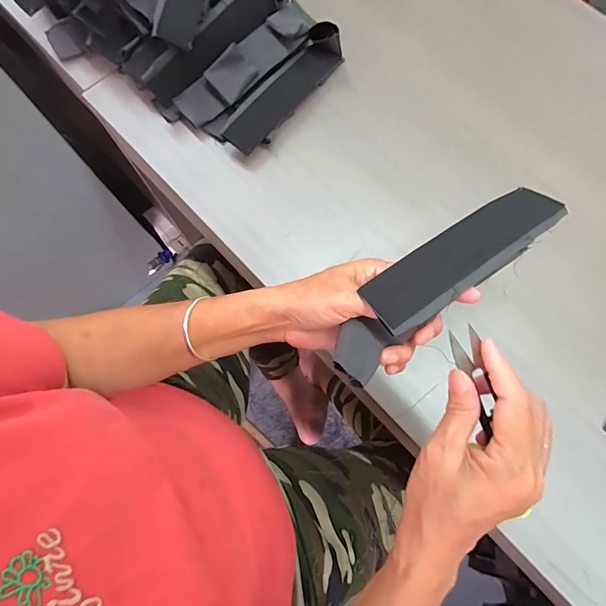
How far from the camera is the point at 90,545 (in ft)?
0.66

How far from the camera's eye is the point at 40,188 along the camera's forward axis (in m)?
0.69

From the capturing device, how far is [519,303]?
44.3 cm

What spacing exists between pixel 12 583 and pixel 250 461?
0.22m

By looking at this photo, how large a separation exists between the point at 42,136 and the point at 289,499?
0.66 metres

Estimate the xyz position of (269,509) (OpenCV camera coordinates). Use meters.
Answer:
(-0.031, 0.196, 0.361)

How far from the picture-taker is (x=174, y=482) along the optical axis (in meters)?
0.27

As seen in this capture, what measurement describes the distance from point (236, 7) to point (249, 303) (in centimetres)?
37.7

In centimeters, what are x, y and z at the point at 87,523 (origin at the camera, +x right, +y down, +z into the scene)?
(-11.7, 12.0, 20.6)

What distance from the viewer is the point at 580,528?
358 millimetres

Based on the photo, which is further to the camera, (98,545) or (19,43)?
(19,43)

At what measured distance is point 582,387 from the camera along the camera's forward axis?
40.5 centimetres

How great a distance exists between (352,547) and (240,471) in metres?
0.18

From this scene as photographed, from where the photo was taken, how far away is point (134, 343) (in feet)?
1.03

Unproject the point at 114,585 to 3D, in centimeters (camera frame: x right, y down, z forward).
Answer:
(-9.9, 14.9, 20.0)

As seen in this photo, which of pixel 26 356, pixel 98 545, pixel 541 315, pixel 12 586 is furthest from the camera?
pixel 541 315

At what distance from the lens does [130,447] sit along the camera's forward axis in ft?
0.83

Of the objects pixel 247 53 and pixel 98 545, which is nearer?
pixel 98 545

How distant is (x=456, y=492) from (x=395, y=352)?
0.10 metres

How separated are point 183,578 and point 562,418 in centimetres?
38.8

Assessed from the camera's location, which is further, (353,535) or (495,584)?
(495,584)

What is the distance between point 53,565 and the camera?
0.19m

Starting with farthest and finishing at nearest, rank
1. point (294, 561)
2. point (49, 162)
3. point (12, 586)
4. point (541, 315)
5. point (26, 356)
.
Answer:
point (49, 162), point (541, 315), point (294, 561), point (26, 356), point (12, 586)
